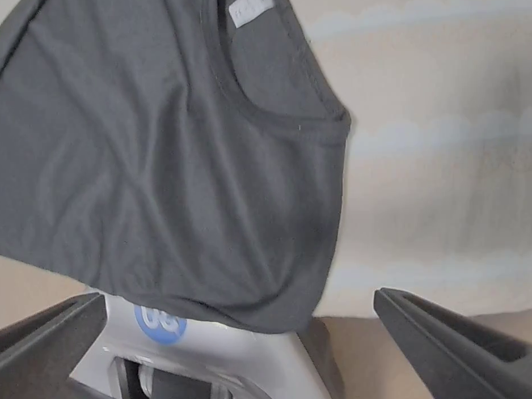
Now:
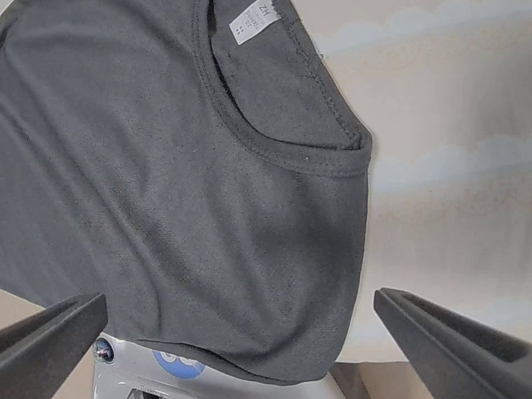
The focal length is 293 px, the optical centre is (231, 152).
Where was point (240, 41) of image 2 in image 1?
[238, 23]
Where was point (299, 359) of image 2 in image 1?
[281, 306]
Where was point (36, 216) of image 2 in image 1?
[39, 178]
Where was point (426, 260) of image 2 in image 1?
[393, 220]
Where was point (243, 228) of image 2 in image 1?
[237, 186]
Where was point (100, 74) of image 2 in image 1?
[110, 46]
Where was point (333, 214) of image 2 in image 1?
[319, 178]
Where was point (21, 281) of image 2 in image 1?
[19, 241]
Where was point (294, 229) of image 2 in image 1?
[281, 188]
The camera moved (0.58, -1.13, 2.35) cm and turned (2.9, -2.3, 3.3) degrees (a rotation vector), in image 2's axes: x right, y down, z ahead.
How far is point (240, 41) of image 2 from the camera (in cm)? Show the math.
Same point in image 1: (238, 23)
Lens distortion: too large to triangulate
Estimated depth ~ 17.7 cm
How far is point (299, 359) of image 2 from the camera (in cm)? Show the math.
Same point in image 1: (281, 306)
Lens distortion: too large to triangulate
Estimated depth ~ 13.8 cm
